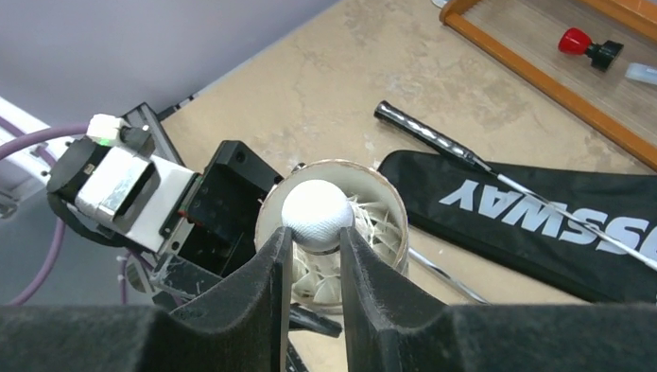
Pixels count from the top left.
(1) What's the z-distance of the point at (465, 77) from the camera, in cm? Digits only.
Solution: 65.6
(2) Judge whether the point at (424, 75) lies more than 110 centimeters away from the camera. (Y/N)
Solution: N
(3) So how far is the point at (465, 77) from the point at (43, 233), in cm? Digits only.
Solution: 74.1
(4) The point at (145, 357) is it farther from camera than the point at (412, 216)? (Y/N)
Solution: N
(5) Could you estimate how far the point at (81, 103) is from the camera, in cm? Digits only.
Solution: 68.2
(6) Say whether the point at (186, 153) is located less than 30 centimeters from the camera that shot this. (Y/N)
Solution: N
